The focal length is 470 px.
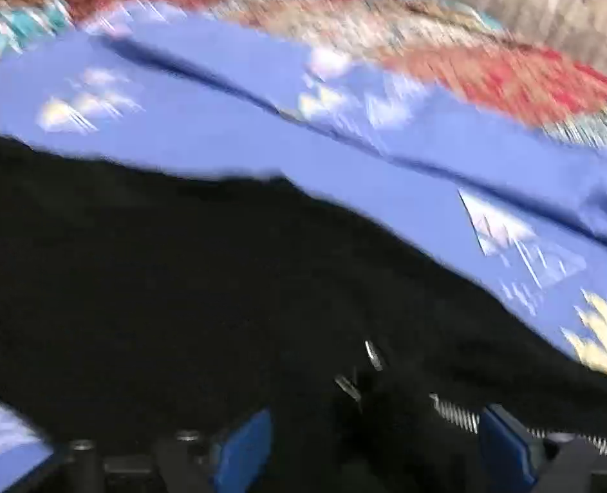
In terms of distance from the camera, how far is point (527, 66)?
79.9 cm

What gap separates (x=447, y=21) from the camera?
1.055 meters

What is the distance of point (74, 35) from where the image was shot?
2.897ft

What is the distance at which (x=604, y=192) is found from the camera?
0.476 meters

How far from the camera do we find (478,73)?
27.70 inches

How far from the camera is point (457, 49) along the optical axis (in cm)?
79.5

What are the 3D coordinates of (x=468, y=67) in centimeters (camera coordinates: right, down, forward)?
(25.8, -30.0, 71.5)

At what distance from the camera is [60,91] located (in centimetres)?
66.6

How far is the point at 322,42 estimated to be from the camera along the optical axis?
2.417 feet

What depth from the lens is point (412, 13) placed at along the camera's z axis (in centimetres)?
107.4
